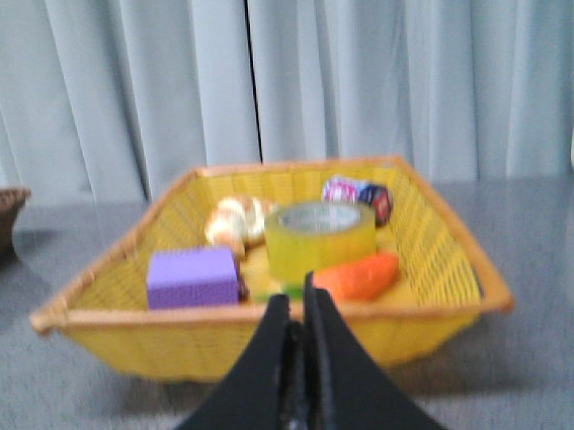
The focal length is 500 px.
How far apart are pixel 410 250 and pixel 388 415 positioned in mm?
432

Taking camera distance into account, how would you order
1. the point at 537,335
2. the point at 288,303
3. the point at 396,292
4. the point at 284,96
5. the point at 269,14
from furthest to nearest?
the point at 284,96 → the point at 269,14 → the point at 396,292 → the point at 537,335 → the point at 288,303

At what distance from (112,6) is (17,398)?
1.910 feet

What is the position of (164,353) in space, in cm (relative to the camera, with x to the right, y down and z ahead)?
(-7.7, 8.7, 31.9)

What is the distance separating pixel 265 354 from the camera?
3.39 inches

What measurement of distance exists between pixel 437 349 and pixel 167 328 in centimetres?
19.6

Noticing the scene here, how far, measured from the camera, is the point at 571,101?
2.399 feet

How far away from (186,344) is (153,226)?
228 millimetres

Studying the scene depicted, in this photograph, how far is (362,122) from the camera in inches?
29.97

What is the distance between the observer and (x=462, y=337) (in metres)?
0.38

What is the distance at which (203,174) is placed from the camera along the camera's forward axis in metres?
0.65

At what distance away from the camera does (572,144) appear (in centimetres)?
69.6

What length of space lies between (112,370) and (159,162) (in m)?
0.47

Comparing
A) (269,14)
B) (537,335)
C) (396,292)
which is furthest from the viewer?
(269,14)

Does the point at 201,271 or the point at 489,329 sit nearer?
the point at 201,271

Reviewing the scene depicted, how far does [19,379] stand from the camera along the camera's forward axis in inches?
15.08

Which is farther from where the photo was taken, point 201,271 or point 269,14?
point 269,14

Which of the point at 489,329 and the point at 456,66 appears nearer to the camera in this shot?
the point at 489,329

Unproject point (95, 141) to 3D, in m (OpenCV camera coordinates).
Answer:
(-0.303, -0.117, 0.793)

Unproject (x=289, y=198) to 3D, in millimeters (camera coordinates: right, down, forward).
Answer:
(3, -21, 655)

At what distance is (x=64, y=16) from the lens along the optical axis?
0.73m

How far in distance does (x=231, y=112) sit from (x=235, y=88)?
0.04 meters

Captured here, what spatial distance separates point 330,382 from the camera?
3.03 inches
